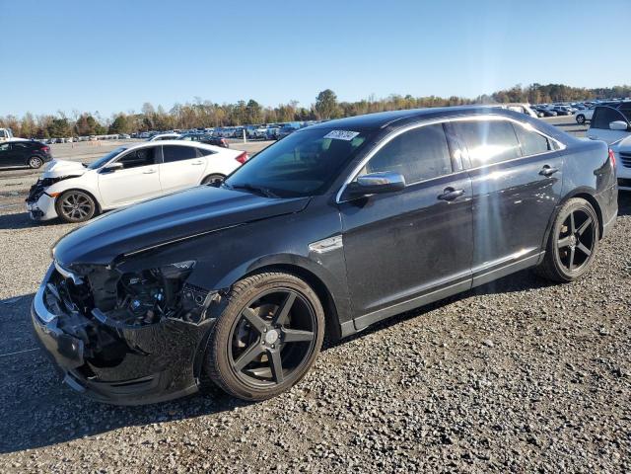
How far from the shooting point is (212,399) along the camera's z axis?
309 centimetres

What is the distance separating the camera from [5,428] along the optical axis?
2.91 m

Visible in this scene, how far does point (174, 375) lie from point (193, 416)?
38 cm

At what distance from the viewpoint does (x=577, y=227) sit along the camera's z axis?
181 inches

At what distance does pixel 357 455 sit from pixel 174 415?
1.19 m

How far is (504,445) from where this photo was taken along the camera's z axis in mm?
2484

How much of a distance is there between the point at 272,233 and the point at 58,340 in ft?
4.56

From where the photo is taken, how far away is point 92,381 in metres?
2.74

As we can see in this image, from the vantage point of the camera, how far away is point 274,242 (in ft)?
9.67

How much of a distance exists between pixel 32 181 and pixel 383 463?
63.4ft

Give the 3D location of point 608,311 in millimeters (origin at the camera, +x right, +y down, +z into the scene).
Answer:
(2420, 614, 3961)

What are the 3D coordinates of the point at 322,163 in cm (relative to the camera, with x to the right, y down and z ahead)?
(6, -56, 365)

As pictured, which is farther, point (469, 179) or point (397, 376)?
point (469, 179)

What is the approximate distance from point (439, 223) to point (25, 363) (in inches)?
131

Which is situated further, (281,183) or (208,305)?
(281,183)

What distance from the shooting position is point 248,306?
113 inches

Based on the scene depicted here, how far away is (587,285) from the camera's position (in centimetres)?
453

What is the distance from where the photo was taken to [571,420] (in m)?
2.65

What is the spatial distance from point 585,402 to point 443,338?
108 cm

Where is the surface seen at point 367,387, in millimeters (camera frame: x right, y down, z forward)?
(333, 968, 3092)

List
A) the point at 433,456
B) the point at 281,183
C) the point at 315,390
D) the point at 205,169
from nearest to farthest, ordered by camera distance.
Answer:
the point at 433,456 → the point at 315,390 → the point at 281,183 → the point at 205,169

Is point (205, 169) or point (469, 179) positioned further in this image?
point (205, 169)

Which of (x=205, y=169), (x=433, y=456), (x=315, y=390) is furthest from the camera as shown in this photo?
(x=205, y=169)
